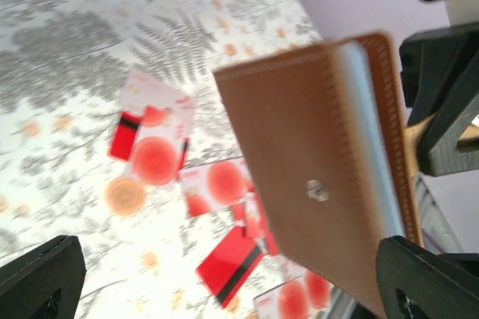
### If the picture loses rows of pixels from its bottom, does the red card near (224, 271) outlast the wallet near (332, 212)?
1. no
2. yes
1.

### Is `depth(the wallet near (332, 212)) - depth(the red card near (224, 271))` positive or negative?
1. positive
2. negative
2.

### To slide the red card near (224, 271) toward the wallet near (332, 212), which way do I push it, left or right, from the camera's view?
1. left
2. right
2.

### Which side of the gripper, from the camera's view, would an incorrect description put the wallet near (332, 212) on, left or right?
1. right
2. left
2.

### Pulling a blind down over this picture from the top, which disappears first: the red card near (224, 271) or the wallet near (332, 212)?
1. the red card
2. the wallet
2.

